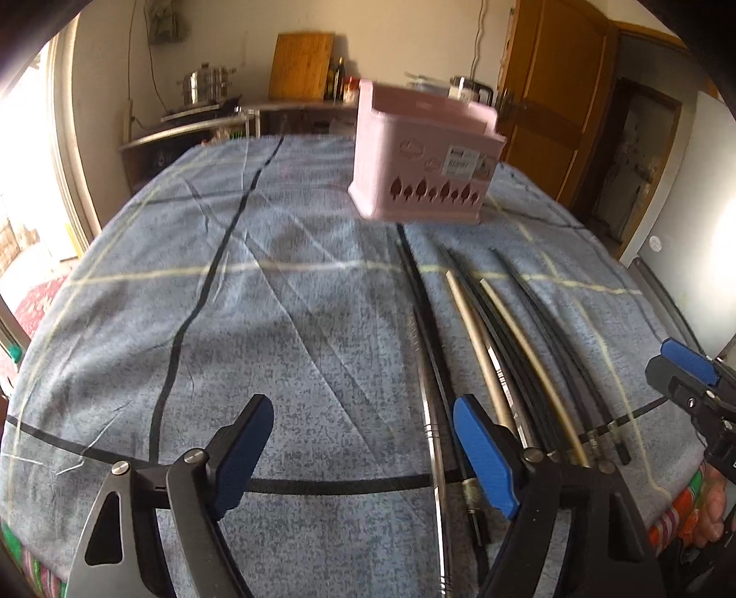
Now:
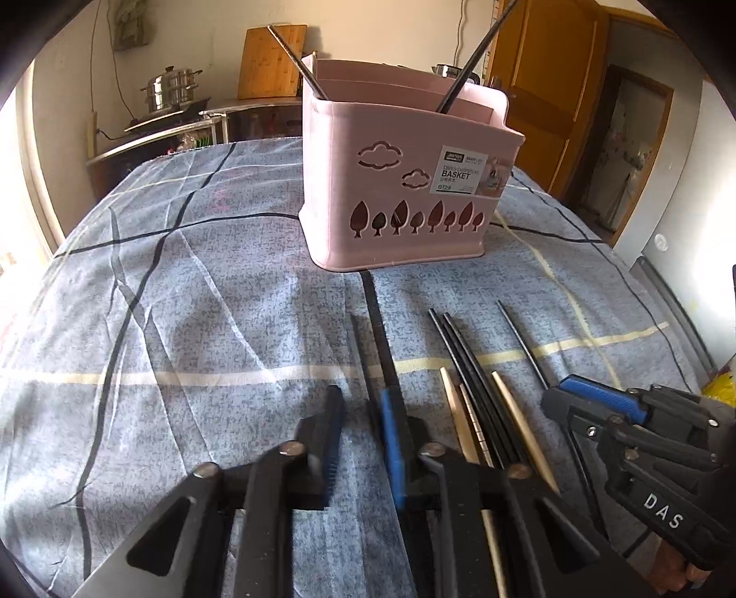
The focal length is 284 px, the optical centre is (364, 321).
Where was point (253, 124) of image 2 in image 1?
[282, 124]
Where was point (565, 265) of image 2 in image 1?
[542, 236]
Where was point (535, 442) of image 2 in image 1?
[512, 320]
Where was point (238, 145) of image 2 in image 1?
[286, 138]
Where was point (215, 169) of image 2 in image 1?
[271, 154]
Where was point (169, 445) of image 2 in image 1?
[270, 299]
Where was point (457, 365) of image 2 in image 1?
[458, 273]
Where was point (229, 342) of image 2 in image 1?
[311, 249]
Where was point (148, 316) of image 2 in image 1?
[246, 235]
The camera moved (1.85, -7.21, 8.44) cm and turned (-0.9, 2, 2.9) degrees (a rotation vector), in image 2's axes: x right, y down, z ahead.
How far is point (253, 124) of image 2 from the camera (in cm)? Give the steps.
In image 1: (282, 124)
Lens distortion: too large to triangulate
Depth by eye ≈ 107.4 cm
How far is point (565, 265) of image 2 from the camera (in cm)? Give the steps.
In image 1: (542, 236)
Lens distortion: too large to triangulate
Depth by eye ≈ 23.1 cm
